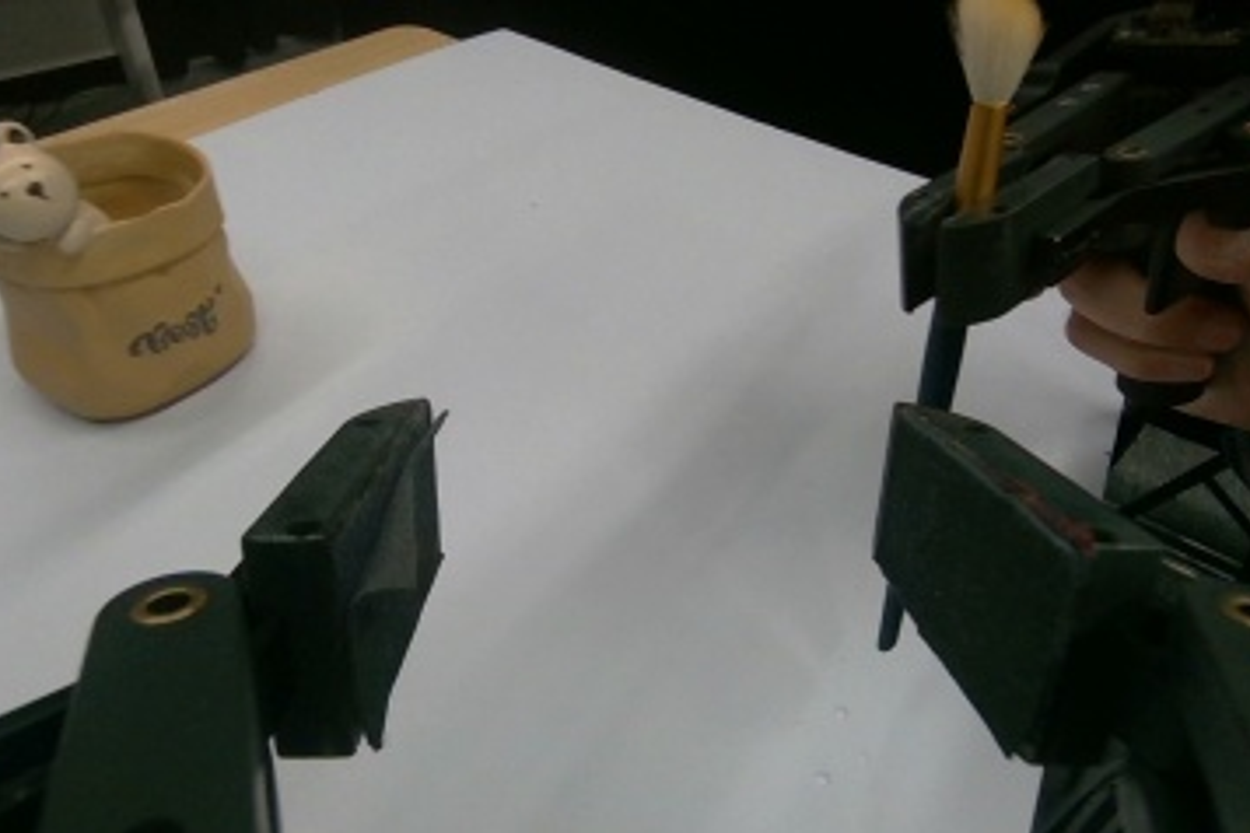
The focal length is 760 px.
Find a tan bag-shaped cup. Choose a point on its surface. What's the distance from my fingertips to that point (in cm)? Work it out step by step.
Where the fingertips would meet: pixel (650, 471), depth ≈ 11.4 cm
Tan bag-shaped cup: pixel (92, 218), depth ≈ 23.9 cm
Ahead = object depth − fingertip depth = 23.9 − 11.4 = 12.5 cm
Right of the fingertips ≈ -16.6 cm
Down from the fingertips ≈ -7.2 cm
Total distance = √(ahead² + right² + down²) = √(12.5² + (-16.6)² + (-7.2)²) = 22.0 cm
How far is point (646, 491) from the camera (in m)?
0.29
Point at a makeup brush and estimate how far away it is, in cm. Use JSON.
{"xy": [999, 50], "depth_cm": 14.5}
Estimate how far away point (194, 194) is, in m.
0.26
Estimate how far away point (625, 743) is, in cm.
22.1
